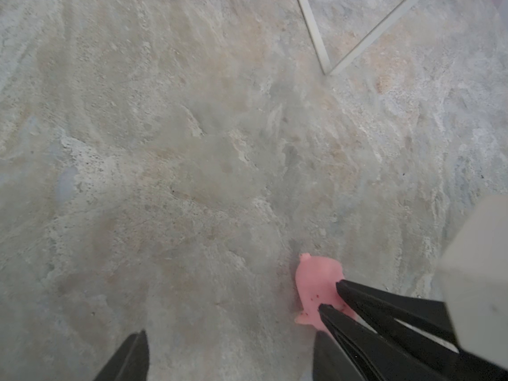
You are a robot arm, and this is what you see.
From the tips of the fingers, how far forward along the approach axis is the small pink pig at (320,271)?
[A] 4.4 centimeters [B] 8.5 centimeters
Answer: B
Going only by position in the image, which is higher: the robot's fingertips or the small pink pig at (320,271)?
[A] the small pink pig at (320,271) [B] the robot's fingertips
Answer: A
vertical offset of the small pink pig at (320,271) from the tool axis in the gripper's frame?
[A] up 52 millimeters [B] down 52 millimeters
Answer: B
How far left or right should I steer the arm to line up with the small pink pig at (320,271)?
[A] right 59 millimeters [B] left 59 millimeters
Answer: A
